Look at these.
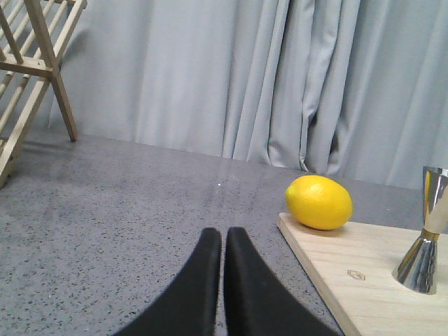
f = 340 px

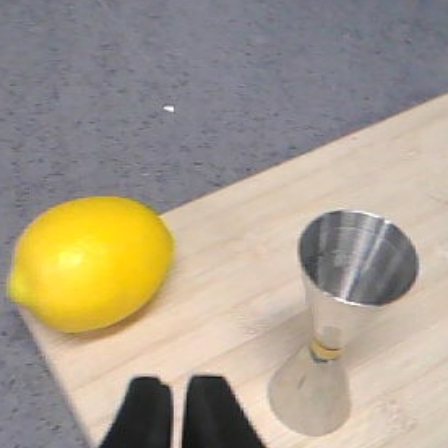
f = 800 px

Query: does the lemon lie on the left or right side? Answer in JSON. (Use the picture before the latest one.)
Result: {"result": "right"}
